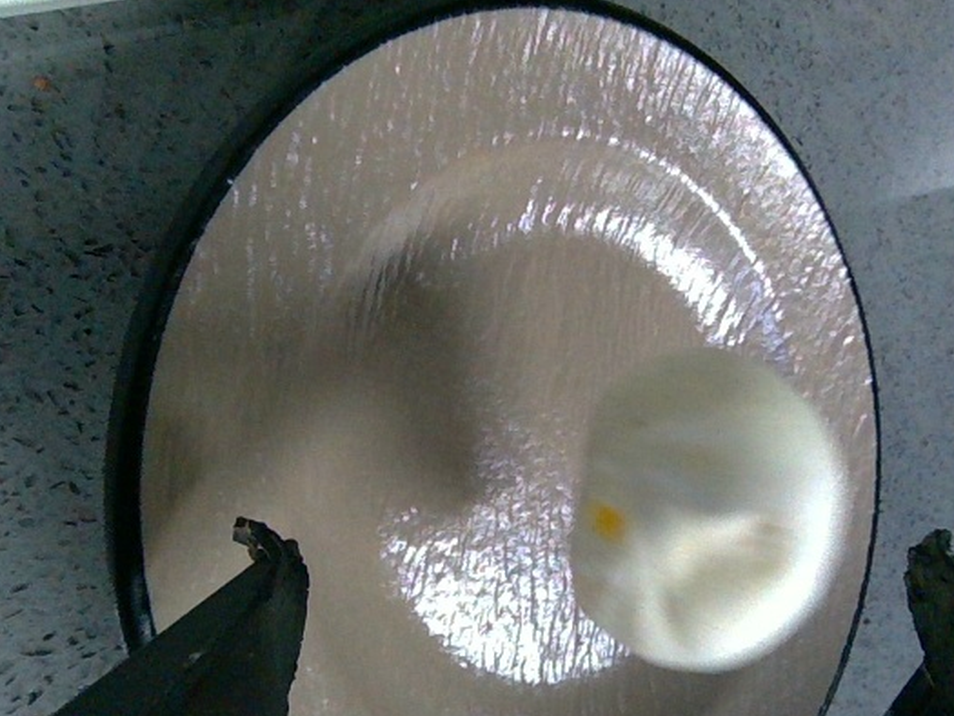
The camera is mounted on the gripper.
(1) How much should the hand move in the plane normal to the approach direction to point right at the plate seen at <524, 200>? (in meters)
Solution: 0.012 m left / 0.026 m up
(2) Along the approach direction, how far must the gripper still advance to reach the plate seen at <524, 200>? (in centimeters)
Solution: 10.4 cm
